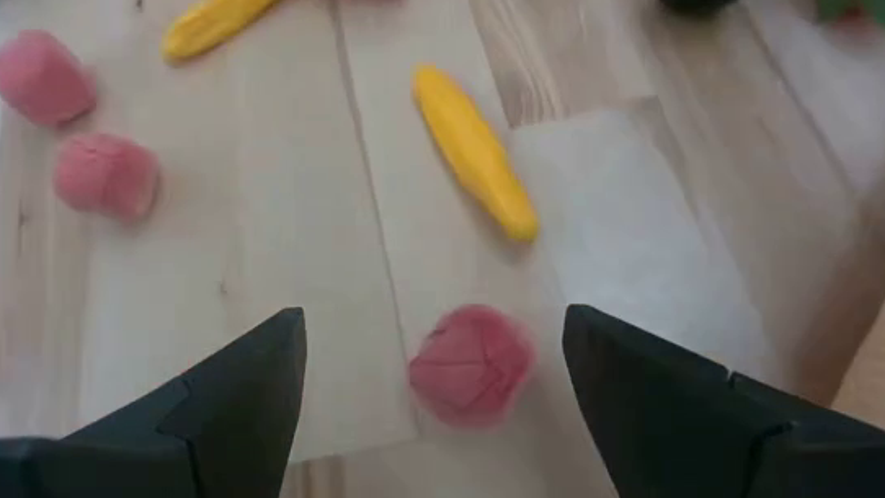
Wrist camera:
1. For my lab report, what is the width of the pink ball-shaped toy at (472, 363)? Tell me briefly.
roughly 0.023 m
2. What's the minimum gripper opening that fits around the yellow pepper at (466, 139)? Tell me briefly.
Around 0.015 m across.
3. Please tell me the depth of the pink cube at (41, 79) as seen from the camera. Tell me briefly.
Approximately 0.175 m.
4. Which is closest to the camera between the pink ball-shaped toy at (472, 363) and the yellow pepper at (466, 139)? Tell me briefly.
Going with the pink ball-shaped toy.
